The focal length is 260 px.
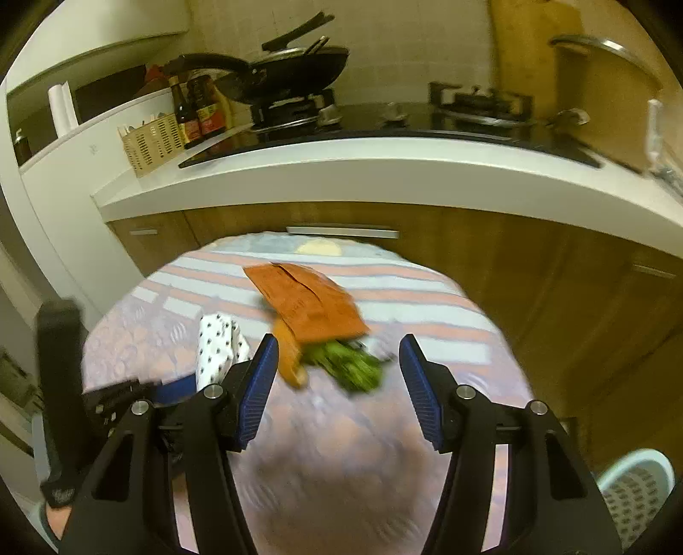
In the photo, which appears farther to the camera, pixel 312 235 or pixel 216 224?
pixel 216 224

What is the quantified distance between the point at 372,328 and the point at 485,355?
9.9 cm

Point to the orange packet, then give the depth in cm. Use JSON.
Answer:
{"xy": [307, 303], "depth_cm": 18.9}

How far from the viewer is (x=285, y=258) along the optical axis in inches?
12.07

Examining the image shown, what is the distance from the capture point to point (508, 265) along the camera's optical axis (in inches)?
11.15

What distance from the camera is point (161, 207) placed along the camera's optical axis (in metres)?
0.379

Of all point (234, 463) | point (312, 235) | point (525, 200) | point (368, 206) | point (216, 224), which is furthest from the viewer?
point (216, 224)

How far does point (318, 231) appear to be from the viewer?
32.8 cm

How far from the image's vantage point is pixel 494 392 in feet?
0.532

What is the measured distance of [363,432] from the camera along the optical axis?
6.30 inches

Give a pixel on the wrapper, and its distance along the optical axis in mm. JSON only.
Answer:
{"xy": [218, 350], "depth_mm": 179}

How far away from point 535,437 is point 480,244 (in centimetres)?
26.8

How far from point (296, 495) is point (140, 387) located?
0.147m

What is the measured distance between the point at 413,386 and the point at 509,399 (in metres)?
0.129

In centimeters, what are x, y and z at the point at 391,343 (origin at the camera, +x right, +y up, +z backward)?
(4.0, -5.3, -20.7)

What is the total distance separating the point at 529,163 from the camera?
0.201 m

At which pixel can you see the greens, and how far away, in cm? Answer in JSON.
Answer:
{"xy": [350, 363], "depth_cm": 18.0}

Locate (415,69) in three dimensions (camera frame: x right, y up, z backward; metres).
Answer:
(0.211, 0.591, -0.550)

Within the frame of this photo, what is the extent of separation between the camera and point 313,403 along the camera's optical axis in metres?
0.184

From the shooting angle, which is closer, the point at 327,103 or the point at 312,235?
the point at 312,235
